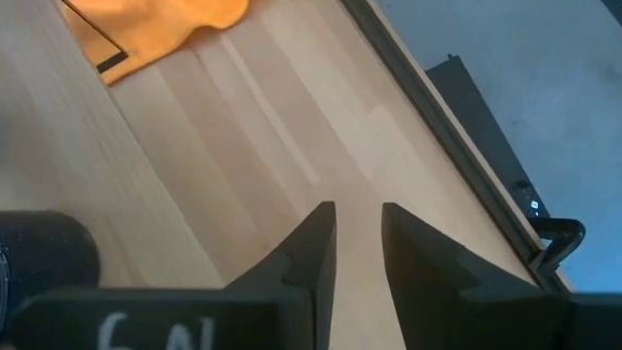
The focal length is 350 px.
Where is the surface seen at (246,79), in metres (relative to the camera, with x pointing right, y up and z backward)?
(-0.080, 0.119, -0.434)

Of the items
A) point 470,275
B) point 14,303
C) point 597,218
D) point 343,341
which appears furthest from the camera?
point 597,218

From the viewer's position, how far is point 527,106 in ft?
4.63

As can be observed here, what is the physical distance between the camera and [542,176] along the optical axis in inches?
54.08

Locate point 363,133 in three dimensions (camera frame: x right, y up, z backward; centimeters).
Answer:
(6.5, 5.2, -42.8)

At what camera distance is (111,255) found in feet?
0.85

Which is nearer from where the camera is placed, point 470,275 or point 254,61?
point 470,275

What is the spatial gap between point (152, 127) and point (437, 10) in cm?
142.3

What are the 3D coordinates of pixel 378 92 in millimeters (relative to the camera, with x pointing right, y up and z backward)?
(85, 104, -434)

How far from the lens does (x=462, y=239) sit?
1.358ft

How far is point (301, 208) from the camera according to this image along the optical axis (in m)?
0.42

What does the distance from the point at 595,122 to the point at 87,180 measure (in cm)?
178.2

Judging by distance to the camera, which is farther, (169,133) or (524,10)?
(524,10)

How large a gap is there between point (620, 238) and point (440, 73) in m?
1.16

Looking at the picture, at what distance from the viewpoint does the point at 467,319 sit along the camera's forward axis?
0.06 metres

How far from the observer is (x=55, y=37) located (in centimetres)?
27.5

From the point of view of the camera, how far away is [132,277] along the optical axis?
0.26 meters

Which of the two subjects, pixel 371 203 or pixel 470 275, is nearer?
pixel 470 275

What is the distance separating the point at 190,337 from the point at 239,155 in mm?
395

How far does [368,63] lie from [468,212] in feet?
0.73

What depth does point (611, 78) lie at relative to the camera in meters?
1.43

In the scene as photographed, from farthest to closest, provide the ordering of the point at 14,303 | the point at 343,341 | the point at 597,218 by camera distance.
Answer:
the point at 597,218
the point at 343,341
the point at 14,303

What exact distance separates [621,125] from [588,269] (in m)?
0.62
